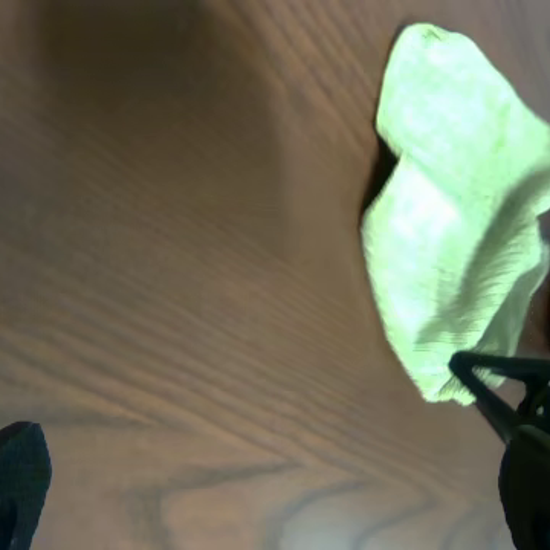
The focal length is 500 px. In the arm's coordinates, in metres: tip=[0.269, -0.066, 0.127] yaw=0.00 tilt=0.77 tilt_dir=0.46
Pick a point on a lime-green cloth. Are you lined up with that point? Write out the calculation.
Lime-green cloth: at (491, 167)
Going straight down, the gripper lands at: (39, 320)
Gap right in the picture ~ 0.328 m
Gap up in the picture ~ 0.078 m
Picture right, in the arm's axes = (cos(yaw), sin(yaw)) = (cos(0.00), sin(0.00)) = (1.000, 0.000)
Picture up, in the arm's axes = (-sin(yaw), cos(yaw)) = (0.000, 1.000)
Move = gap right * picture right + gap up * picture up = 0.328 * (1.000, 0.000) + 0.078 * (0.000, 1.000) = (0.328, 0.078) m
Target = tip + move = (0.269, -0.066) + (0.328, 0.078) = (0.597, 0.012) m
Length of the move = sqrt(0.328**2 + 0.078**2) = 0.337 m
Lined up (within 0.02 m)? 0.337 >= 0.02, so no
